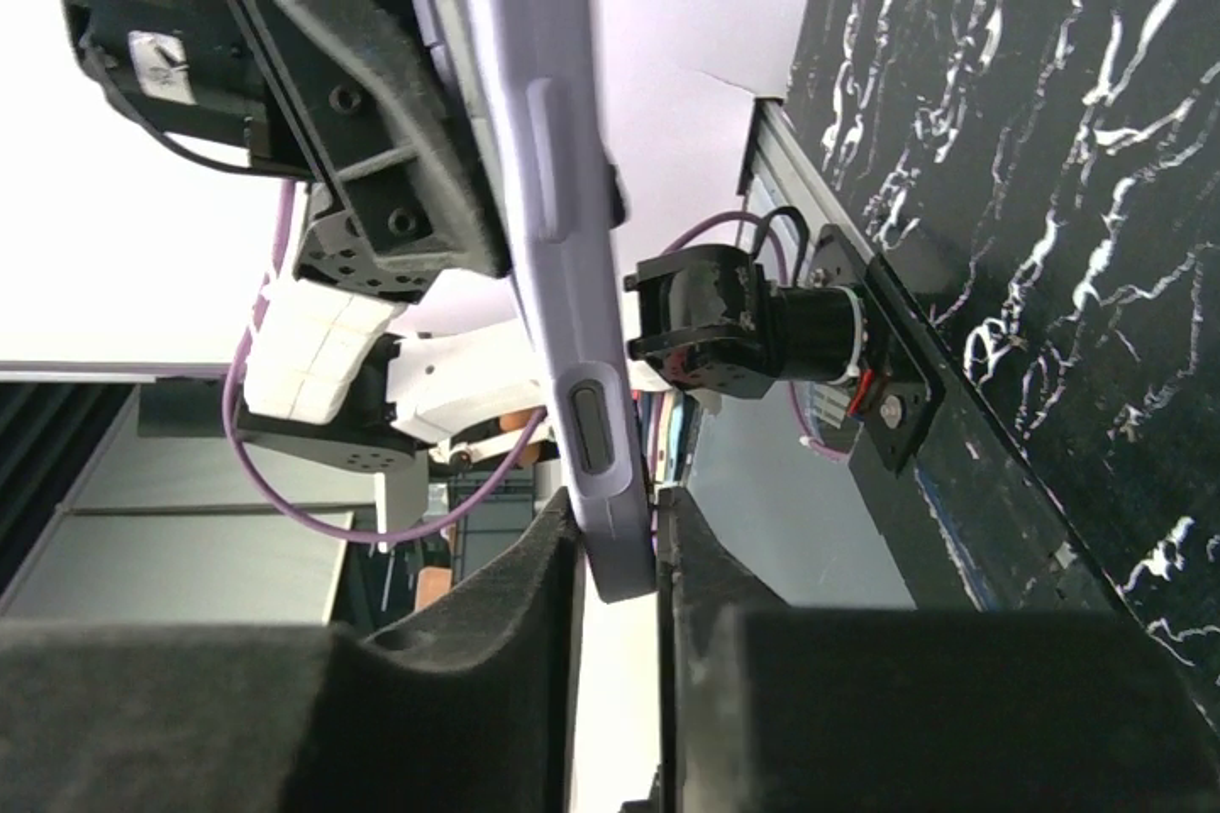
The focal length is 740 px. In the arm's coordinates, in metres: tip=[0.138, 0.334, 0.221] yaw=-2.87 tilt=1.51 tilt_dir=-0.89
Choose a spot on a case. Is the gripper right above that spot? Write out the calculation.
Case: pixel (554, 204)
Where the gripper would land: right of the picture
Offset right in the picture ≈ 0.078 m (measured parallel to the ground, though from here the point appears left of the landing spot)
Offset up in the picture ≈ 0.018 m
Picture right, in the arm's axes = (cos(yaw), sin(yaw)) = (cos(-2.87), sin(-2.87)) = (-0.963, -0.268)
Picture up, in the arm's axes = (-sin(yaw), cos(yaw)) = (0.268, -0.963)
Move = offset right × picture right + offset up × picture up = 0.078 × (-0.963, -0.268) + 0.018 × (0.268, -0.963) = (-0.070, -0.038) m
Target = tip + move = (0.138, 0.334) + (-0.070, -0.038) = (0.068, 0.296) m
Distance to move = √((-0.070)² + (-0.038)²) = 0.080 m
Lined up (within 0.02 m)? 0.080 ≥ 0.02, so no
